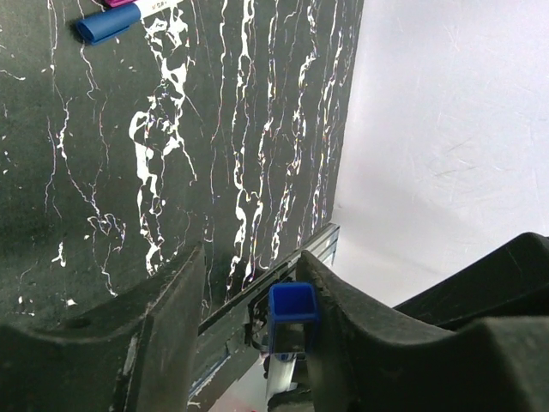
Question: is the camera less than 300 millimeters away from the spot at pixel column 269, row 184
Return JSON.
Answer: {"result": false}

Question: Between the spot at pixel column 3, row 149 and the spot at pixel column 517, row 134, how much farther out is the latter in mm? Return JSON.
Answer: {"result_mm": 473}

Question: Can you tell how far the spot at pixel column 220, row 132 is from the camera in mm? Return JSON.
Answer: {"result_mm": 340}

